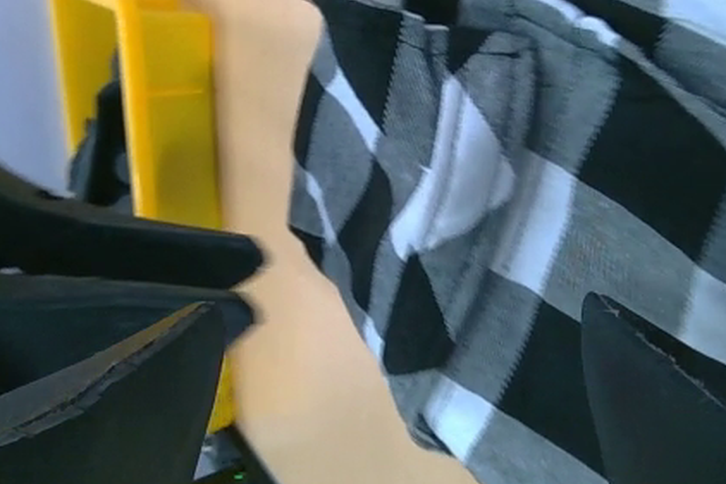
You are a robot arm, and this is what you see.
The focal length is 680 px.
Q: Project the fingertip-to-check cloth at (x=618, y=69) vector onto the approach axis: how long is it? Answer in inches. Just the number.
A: 2.2
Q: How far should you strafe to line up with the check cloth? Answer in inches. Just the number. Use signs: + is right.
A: 2.1
